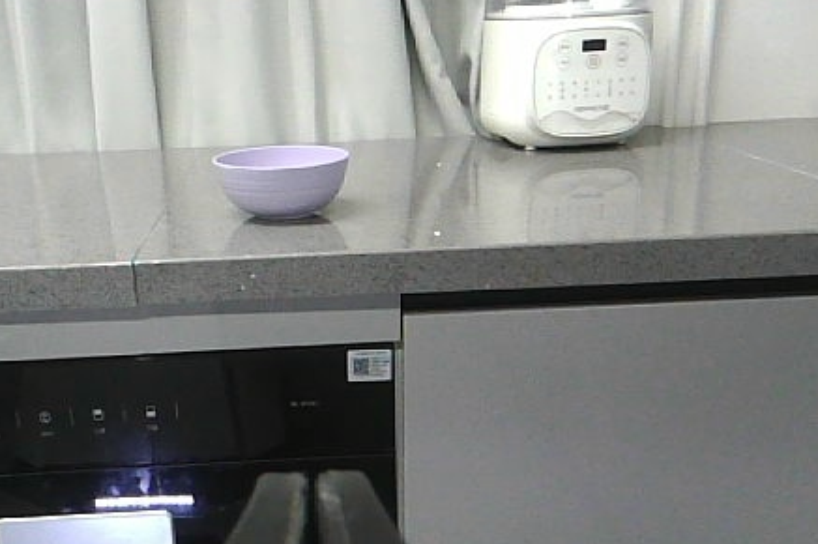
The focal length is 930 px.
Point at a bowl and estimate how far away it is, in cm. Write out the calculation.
Location: (270, 180)
Opposite edges: (221, 181), (341, 181)
Size in the image = 341 - 221 = 120 px
Real size ≈ 11.3 cm
Depth = focal length × real size / size in the image = 930 × 11.3 / 120 = 87.6 cm
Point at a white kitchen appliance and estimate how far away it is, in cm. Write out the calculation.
Location: (566, 38)
Opposite edges: (485, 18), (650, 18)
Size in the image = 650 - 485 = 165 px
Real size ≈ 20.5 cm
Depth = focal length × real size / size in the image = 930 × 20.5 / 165 = 115.5 cm
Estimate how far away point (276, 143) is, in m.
1.403
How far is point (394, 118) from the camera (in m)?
1.391
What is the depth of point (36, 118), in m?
1.379
